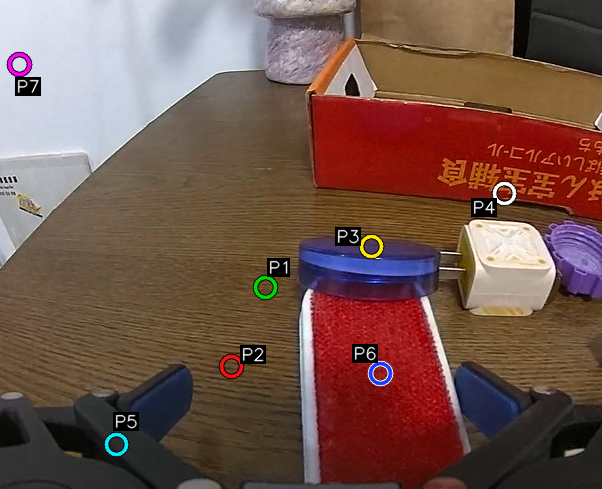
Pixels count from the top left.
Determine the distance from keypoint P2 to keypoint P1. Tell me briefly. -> Straight line: 0.053 m.
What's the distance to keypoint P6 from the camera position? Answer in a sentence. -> The camera is 0.138 m from keypoint P6.
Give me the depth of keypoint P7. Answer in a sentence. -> It's roughly 0.688 m from the lens.
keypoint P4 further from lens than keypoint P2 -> Yes
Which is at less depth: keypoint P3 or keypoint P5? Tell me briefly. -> Should be keypoint P5.
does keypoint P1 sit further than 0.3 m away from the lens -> No
